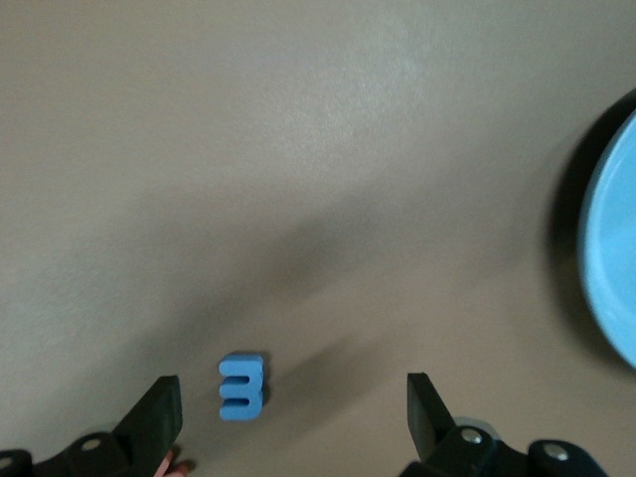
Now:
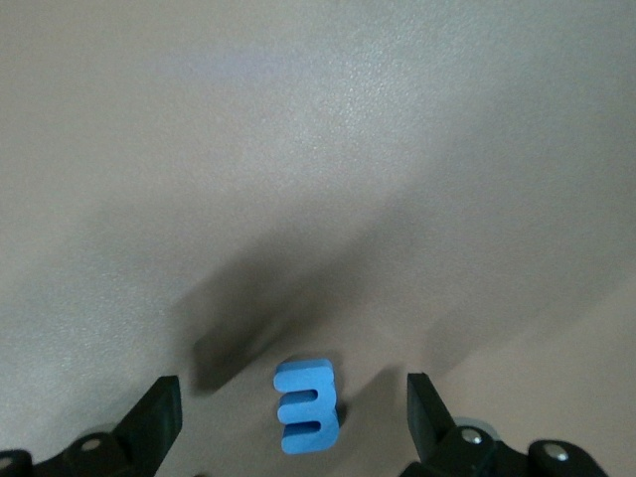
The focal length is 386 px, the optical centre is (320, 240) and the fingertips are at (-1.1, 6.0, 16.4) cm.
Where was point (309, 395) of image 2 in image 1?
[243, 379]
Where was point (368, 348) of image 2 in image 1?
[292, 348]
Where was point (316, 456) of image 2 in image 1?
[243, 423]
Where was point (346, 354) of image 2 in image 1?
[274, 352]
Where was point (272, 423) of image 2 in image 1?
[215, 397]
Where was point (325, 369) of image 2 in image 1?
[256, 362]
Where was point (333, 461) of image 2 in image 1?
[256, 428]
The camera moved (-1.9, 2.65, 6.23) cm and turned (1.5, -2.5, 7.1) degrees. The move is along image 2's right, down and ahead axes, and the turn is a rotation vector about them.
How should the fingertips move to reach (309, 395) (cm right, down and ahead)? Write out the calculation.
In image 1: (243, 379)
Lens distortion: small
With the camera's turn undone = (243, 379) rotated by (-1.5, 2.5, -7.1) degrees = (278, 397)
Parallax in x = 278 - 309 = -31 px
Pixels from centre = 278 - 320 = -42 px
Depth = (focal length * move right - pixels from centre * move ahead) / parallax = (386 * (-1.9) - (-42) * 6.23) / (-31) = (-733.4 - (-261.66)) / (-31) = -471.74 / (-31) = 15.2 cm
Right of the camera = (x - centre x) * depth / focal length = (309 - 320) * 15.2 / 386 = -0.4 cm
Down from the camera = (y - centre y) * depth / focal length = (395 - 240) * 15.2 / 386 = 6.1 cm
From the fingertips = (right, down, depth) - fingertips = (-0.4, 6.1, 15.2) - (-1.1, 6.0, 16.4) = (0.7, 0.1, -1.2) cm
Between the fingers? yes
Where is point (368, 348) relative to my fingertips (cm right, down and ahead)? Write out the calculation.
In image 1: (292, 348)
Lens distortion: small
With the camera's turn undone = (292, 348) rotated by (-1.5, 2.5, -7.1) degrees = (323, 360)
Parallax in x = 323 - 368 = -45 px
Pixels from centre = 323 - 320 = 3 px
Depth = (focal length * move right - pixels from centre * move ahead) / parallax = (386 * (-1.9) - 3 * 6.23) / (-45) = (-733.4 - 18.69) / (-45) = -752.09 / (-45) = 16.7 cm
Right of the camera = (x - centre x) * depth / focal length = (368 - 320) * 16.7 / 386 = 2.1 cm
Down from the camera = (y - centre y) * depth / focal length = (348 - 240) * 16.7 / 386 = 4.7 cm
From the fingertips = (right, down, depth) - fingertips = (2.1, 4.7, 16.7) - (-1.1, 6.0, 16.4) = (3.2, -1.3, 0.3) cm
Between the fingers? maybe
